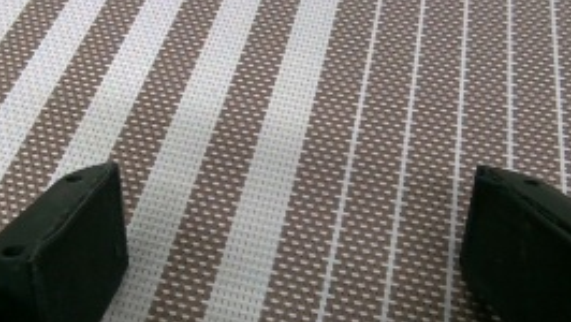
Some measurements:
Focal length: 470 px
Looking through the camera, point (365, 297) is about 0.100m away.
The distance from point (365, 297) to point (400, 269) is 0.010m.
From the look of it, point (99, 271) is 0.076m from the camera.
Point (235, 97) appears at a camera distance of 0.125m.
Of point (222, 31) and point (400, 269), the one farther from the camera is point (222, 31).
The image puts point (91, 112) at a depth of 0.119m.
